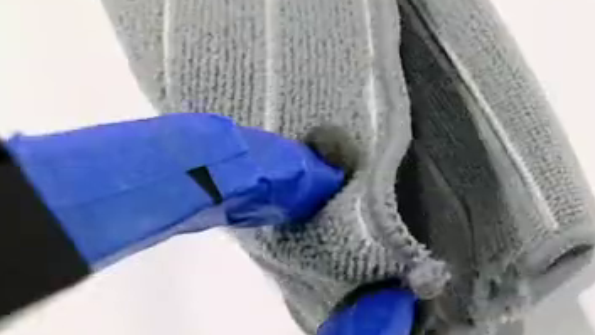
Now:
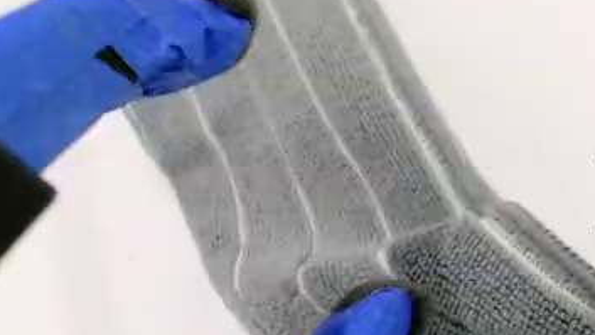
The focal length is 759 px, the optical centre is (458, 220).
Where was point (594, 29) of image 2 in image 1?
out of view
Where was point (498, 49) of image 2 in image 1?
out of view
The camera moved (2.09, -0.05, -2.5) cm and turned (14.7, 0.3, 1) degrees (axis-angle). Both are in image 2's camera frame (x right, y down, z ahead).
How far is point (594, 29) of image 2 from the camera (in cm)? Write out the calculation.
Match in image 1: out of view, so can't triangulate
Depth ≈ 20.8 cm
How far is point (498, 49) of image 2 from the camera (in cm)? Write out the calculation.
Match in image 1: out of view, so can't triangulate
Depth ≈ 22.4 cm
